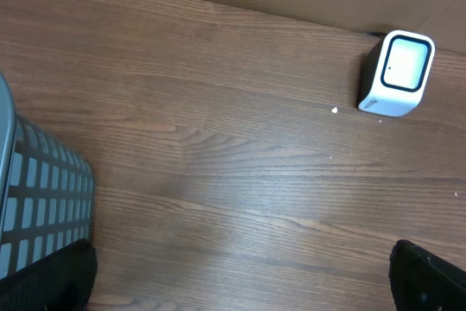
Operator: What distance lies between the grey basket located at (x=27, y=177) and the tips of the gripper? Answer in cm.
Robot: It measures 23.4 cm.
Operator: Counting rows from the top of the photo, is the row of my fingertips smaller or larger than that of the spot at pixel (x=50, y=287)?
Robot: The row number is smaller for the fingertips.
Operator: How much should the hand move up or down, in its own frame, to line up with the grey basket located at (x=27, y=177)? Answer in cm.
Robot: The gripper should go 5.0 cm down.
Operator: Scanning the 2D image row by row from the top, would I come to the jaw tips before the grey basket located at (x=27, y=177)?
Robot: No.
